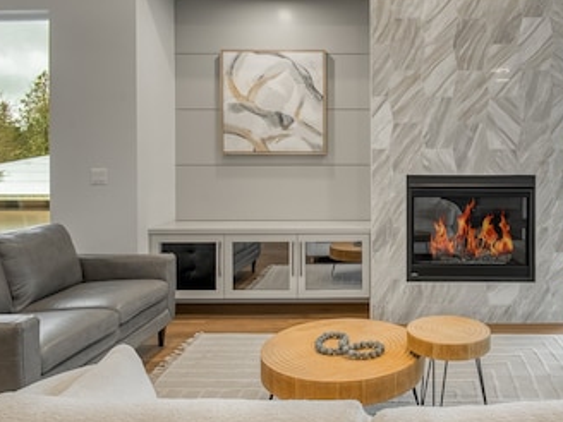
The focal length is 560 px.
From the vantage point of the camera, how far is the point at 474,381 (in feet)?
9.90

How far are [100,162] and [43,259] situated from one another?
1026 millimetres

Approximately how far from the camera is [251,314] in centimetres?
457

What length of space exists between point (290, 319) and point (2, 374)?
2.19 metres

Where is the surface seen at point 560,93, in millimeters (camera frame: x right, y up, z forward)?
(2048, 860, 3764)

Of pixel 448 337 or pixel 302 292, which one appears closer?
pixel 448 337

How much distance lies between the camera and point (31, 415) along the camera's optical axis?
1.08 meters

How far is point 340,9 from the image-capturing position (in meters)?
4.63

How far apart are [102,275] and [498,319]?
278 centimetres

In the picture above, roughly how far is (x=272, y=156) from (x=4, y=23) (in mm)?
2313

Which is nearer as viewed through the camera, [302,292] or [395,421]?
[395,421]

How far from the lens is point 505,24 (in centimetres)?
380

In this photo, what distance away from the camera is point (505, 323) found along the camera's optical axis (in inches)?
158

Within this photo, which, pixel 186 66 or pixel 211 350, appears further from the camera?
pixel 186 66

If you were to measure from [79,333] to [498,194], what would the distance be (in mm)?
2826

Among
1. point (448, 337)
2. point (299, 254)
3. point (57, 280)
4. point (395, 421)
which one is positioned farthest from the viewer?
point (299, 254)

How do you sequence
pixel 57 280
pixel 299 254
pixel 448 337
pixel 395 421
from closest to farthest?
1. pixel 395 421
2. pixel 448 337
3. pixel 57 280
4. pixel 299 254

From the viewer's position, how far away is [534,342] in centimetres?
356

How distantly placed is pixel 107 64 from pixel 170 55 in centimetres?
68

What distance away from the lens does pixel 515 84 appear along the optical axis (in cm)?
383

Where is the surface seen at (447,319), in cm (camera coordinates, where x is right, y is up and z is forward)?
(80, -52, 262)

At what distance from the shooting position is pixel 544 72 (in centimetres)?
377

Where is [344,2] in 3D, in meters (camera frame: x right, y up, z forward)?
(0.53, 1.78, 4.63)
